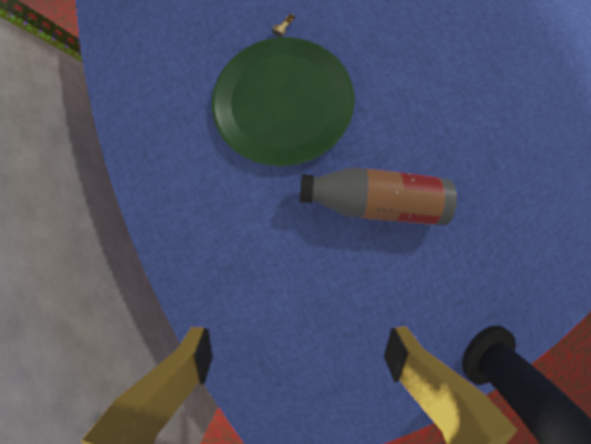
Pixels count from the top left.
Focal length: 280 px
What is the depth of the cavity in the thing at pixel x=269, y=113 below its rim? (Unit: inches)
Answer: 0.4in
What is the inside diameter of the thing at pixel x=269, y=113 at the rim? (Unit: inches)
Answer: 6.5in
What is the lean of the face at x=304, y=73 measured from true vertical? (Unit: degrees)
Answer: 90°
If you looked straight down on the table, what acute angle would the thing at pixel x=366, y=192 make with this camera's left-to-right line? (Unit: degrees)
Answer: 4°
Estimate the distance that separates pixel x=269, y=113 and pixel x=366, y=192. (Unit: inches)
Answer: 5.9in
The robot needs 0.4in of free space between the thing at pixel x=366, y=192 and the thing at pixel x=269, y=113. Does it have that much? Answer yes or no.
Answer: yes
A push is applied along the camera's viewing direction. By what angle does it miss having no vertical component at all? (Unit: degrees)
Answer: 86°
